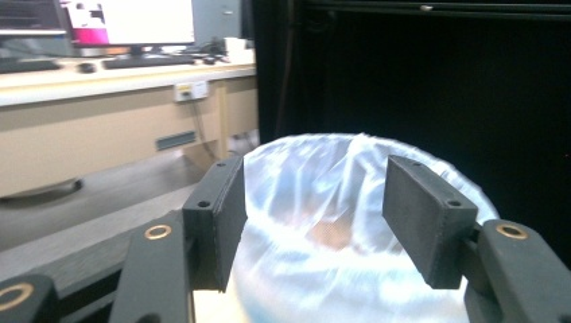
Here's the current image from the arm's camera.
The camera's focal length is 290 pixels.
Input: Tell me how far into the scene point (2, 132) sits, measured from the camera.
(a) 58.6 cm
(b) 106.0 cm
(c) 17.9 cm
(d) 32.4 cm
Output: b
Input: depth from camera for point (463, 22)
(a) 157.9 cm
(b) 90.9 cm
Output: b
Input: Give me the range from the camera to point (253, 90).
(a) 78.9 cm
(b) 172.1 cm
(c) 375.4 cm
Output: b
Input: What's nearer the camera in this picture, point (508, 154) or point (280, 14)?
(a) point (508, 154)
(b) point (280, 14)
Output: a
